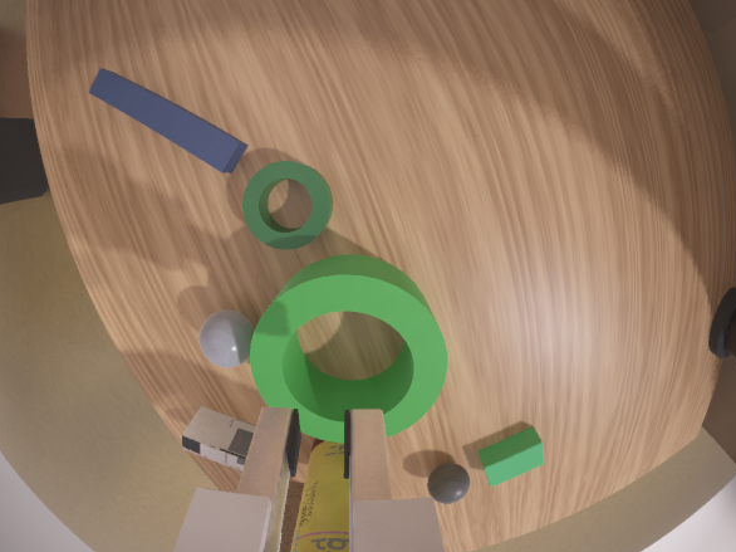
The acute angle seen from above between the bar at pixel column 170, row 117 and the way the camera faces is 52 deg.
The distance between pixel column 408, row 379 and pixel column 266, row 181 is 144 mm.
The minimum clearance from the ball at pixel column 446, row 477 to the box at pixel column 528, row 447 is 15 mm.
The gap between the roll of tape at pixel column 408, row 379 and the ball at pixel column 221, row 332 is 7 mm.
